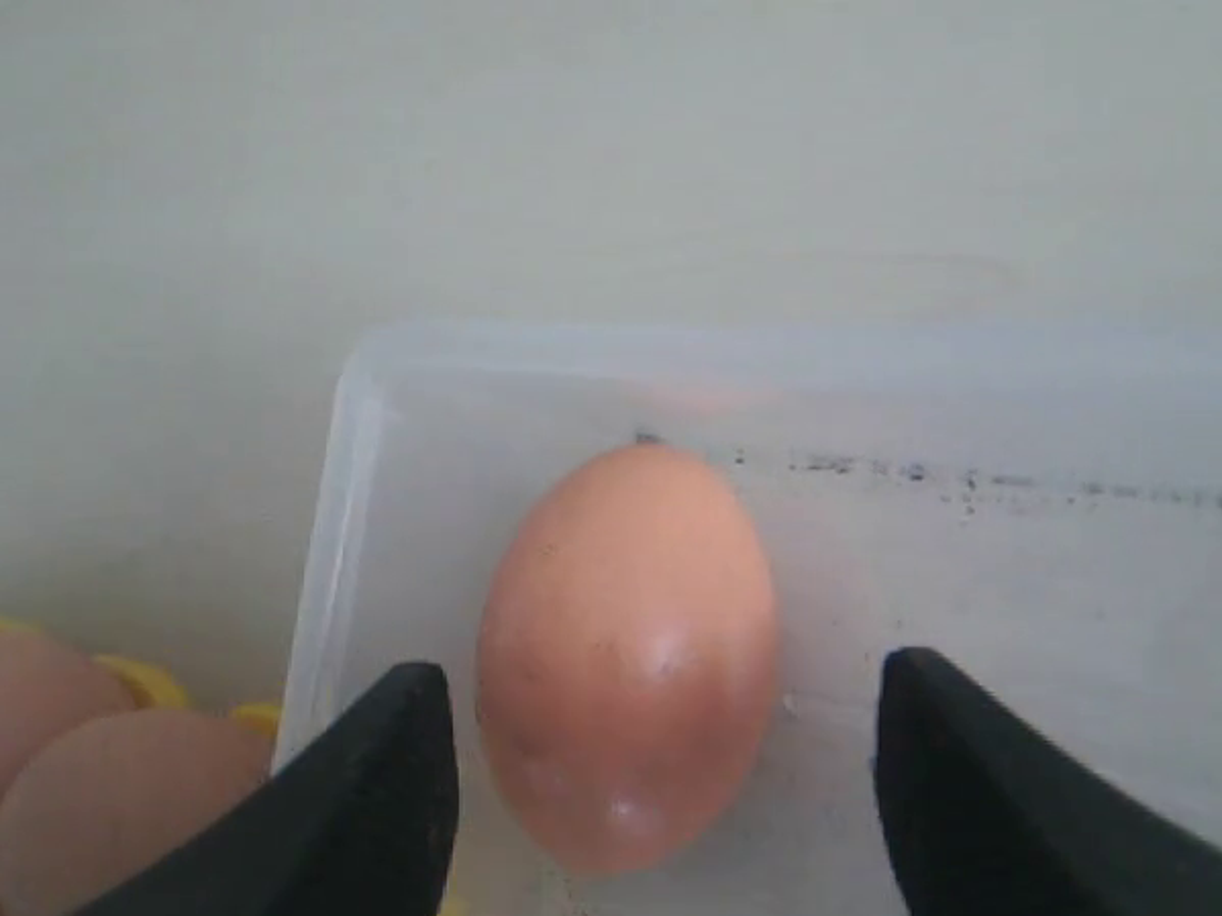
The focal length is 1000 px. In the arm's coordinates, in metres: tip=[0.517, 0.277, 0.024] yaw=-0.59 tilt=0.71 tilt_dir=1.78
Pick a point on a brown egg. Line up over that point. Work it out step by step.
Brown egg: pixel (627, 682)
Going straight down, the gripper lands at: (702, 719)
Gap right in the image: about -0.008 m
Gap up in the image: about 0.004 m
Image right, in the arm's axes = (cos(yaw), sin(yaw)) = (cos(-0.59), sin(-0.59)) = (0.831, -0.556)
Image up, in the arm's axes = (-sin(yaw), cos(yaw)) = (0.556, 0.831)
Move = gap right * image right + gap up * image up = -0.008 * (0.831, -0.556) + 0.004 * (0.556, 0.831) = (-0.004, 0.008) m
Target = tip + move = (0.517, 0.277) + (-0.004, 0.008) = (0.513, 0.285) m
Length of the move = sqrt((-0.004)^2 + 0.008^2) = 0.009 m
Lined up to begin with (within 0.02 m)? 0.009 < 0.02, so yes
